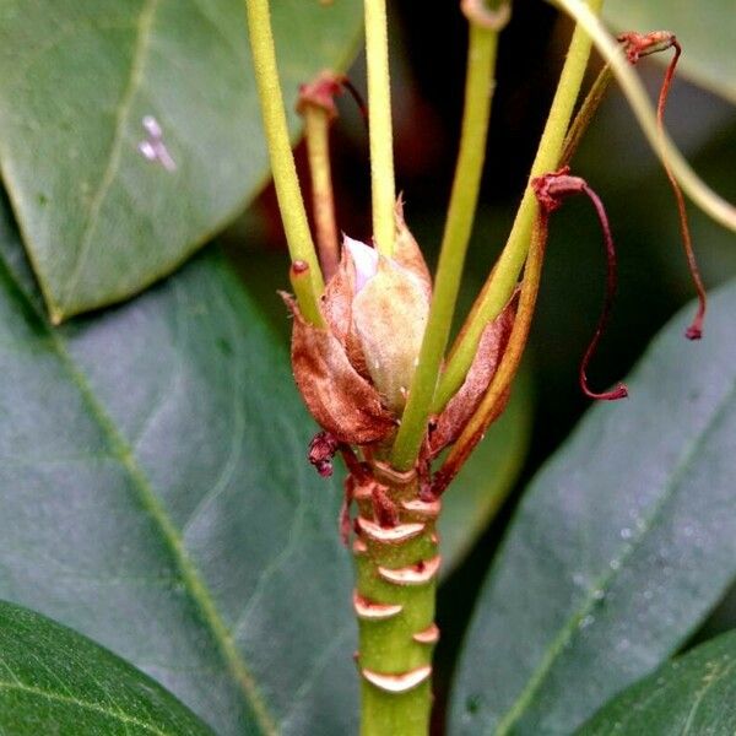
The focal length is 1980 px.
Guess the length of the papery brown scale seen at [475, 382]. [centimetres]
Roughly 1.6 centimetres at its longest.
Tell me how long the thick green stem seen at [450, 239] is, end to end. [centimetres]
3.6 centimetres or so.
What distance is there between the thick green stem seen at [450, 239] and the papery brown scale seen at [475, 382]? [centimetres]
Somewhere around 2.2 centimetres.
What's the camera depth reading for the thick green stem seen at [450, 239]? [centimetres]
Estimated at 15.9 centimetres.
